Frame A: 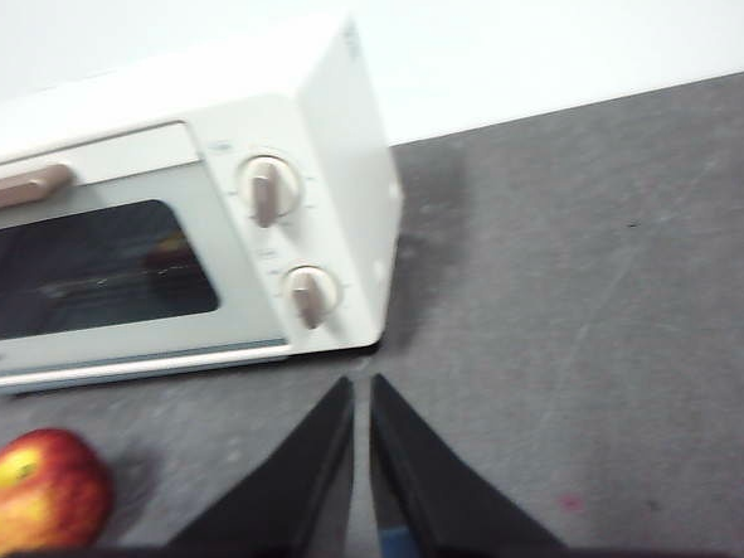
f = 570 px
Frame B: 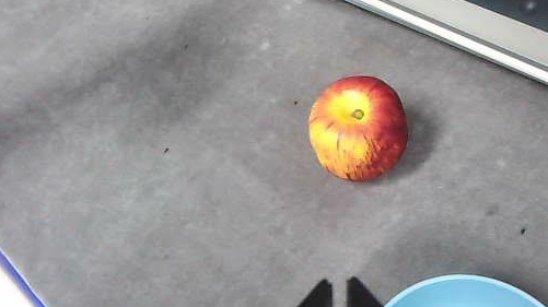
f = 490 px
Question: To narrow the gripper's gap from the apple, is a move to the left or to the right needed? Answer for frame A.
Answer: left

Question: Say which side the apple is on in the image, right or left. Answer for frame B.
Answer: right

